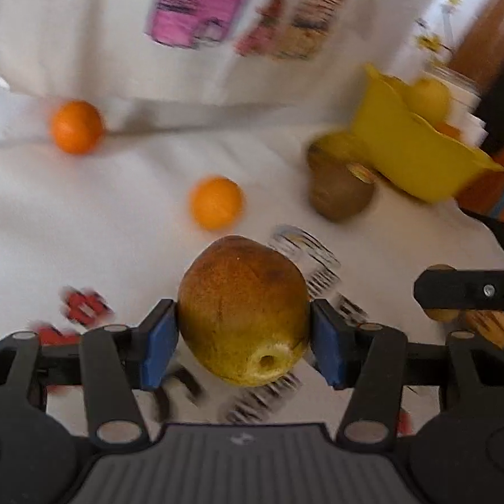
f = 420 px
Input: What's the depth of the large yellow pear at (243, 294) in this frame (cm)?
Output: In camera coordinates, the large yellow pear at (243, 294) has a depth of 13.2 cm.
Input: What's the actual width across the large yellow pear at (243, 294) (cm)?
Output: The large yellow pear at (243, 294) measures 4.9 cm across.
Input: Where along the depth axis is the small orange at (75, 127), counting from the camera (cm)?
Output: Measured from the camera, the small orange at (75, 127) is 22.7 cm away.
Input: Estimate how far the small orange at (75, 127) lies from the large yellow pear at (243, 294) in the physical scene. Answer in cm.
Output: The Euclidean distance from the large yellow pear at (243, 294) to the small orange at (75, 127) measures 15.4 cm.
